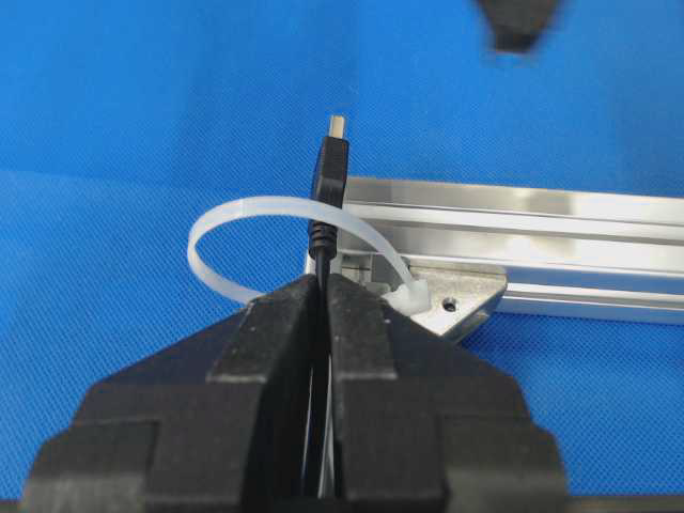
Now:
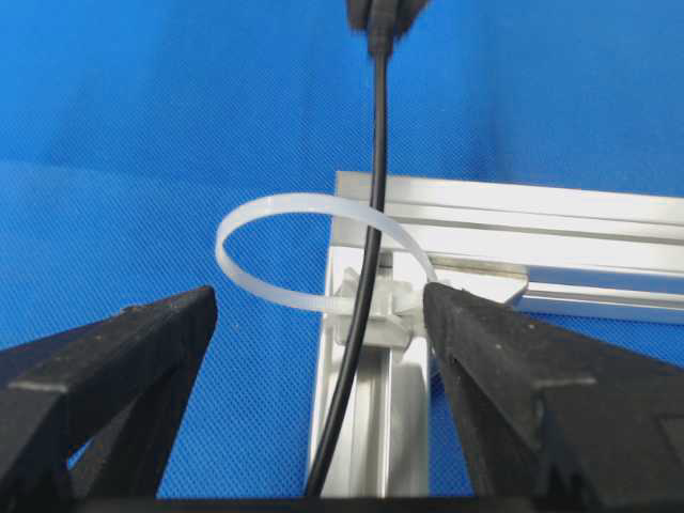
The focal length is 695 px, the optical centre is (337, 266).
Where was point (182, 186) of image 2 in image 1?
[160, 188]
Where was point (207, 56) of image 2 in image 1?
[188, 57]
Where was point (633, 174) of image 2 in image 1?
[617, 173]
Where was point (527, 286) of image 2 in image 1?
[506, 287]
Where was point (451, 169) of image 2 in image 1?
[433, 169]
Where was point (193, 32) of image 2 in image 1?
[174, 33]
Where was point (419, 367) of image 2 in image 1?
hidden
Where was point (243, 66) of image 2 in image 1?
[224, 67]
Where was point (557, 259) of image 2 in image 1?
[536, 259]
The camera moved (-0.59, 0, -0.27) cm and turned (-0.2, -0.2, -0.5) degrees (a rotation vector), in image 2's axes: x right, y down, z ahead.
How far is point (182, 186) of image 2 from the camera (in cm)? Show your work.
Match in image 1: (160, 188)
Lens distortion: small
Without the rotation = (160, 188) rotated by (0.2, 0.2, 0.5) degrees = (163, 184)
Parallax in x = 163 - 182 = -19 px
Pixels from centre = 163 - 337 = -174 px
Depth = (focal length · move right - pixels from centre · move ahead) / parallax = (695 · (-0.59) - (-174) · (-0.27)) / (-19) = (-410.05 - 46.98) / (-19) = -457.03 / (-19) = 24.1 cm
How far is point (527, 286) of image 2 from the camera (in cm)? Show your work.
Match in image 1: (506, 287)
Lens distortion: small
Without the rotation = (506, 287) rotated by (0.2, 0.2, 0.5) degrees = (508, 286)
Parallax in x = 508 - 527 = -19 px
Pixels from centre = 508 - 337 = 171 px
Depth = (focal length · move right - pixels from centre · move ahead) / parallax = (695 · (-0.59) - 171 · (-0.27)) / (-19) = (-410.05 - (-46.17)) / (-19) = -363.88 / (-19) = 19.2 cm
